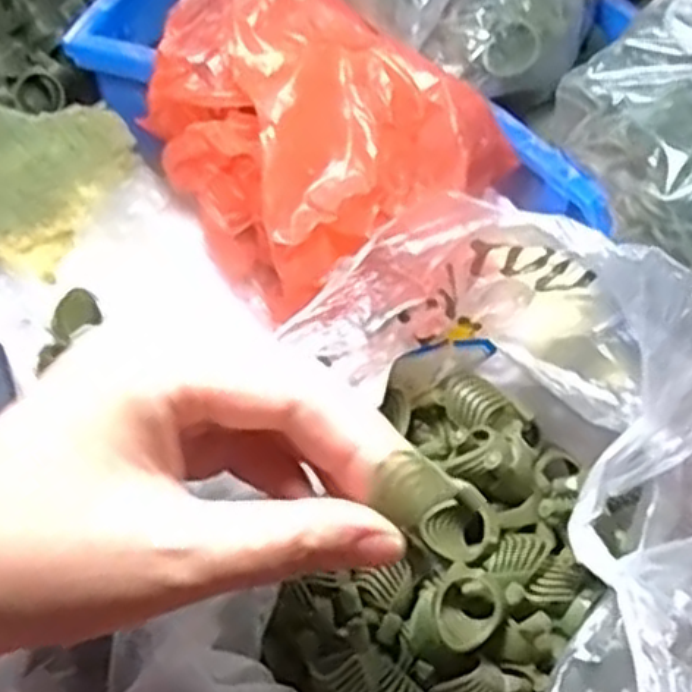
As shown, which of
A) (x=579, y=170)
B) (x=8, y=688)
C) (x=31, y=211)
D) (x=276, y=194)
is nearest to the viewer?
(x=8, y=688)

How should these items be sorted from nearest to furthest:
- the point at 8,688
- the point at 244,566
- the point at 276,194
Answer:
the point at 244,566 < the point at 8,688 < the point at 276,194

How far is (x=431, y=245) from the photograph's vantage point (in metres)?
0.317

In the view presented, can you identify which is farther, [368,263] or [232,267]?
[232,267]

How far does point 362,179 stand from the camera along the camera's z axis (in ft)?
1.213

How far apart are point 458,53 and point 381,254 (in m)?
0.132

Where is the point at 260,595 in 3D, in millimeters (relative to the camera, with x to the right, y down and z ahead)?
(-28, 80, 302)

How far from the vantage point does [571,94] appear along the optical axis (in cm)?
41.3

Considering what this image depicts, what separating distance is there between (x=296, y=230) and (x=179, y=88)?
0.270 ft

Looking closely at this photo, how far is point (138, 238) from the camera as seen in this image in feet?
1.417

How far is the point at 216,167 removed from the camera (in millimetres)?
403

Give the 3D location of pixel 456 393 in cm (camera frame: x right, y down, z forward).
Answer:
(4.2, 1.8, 36.4)

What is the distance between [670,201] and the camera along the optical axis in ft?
1.199

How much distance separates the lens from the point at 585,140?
15.85 inches

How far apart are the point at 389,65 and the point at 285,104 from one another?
45 mm

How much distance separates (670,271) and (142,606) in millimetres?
174

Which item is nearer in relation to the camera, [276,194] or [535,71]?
[276,194]

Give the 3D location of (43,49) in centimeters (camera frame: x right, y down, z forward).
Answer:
(-17.0, -16.6, 55.5)

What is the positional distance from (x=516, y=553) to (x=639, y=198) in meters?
0.147

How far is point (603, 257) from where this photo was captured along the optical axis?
28.8 centimetres

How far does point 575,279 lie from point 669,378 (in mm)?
51

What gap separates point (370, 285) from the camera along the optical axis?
327 mm

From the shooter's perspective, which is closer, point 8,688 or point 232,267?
point 8,688
